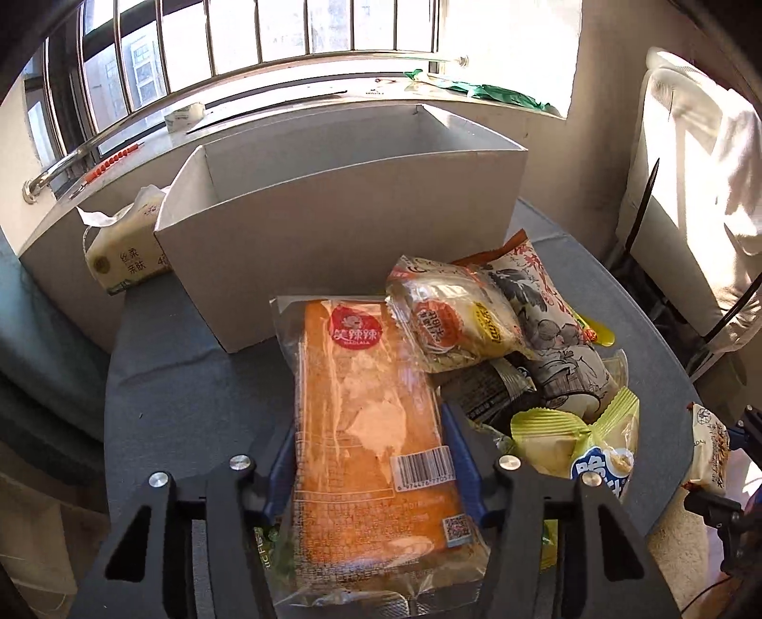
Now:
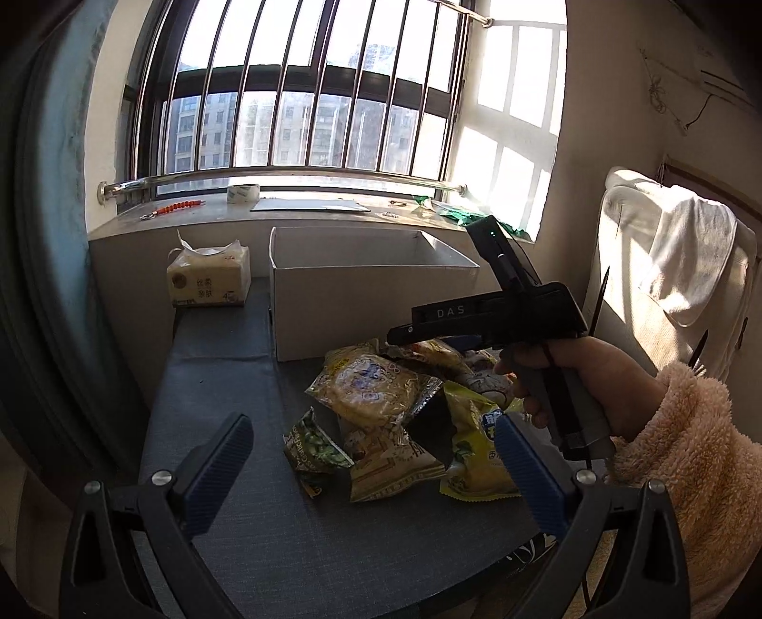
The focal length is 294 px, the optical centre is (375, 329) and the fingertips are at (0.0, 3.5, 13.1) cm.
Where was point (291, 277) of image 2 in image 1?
[193, 231]
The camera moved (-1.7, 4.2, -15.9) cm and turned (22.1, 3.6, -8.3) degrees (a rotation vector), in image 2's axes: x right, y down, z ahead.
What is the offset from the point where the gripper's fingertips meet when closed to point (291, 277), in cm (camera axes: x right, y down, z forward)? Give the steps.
In image 1: (193, 231)
Lens distortion: too large to triangulate
Estimated depth ~ 29.6 cm
Right of the camera ~ -8.8 cm
Down from the camera ~ -5.5 cm
From the fingertips = (right, down, depth) - fingertips = (-8.8, -5.5, 29.6) - (0.0, 3.5, 13.1) = (-8.8, -9.0, 16.5) cm
Between the fingers? no
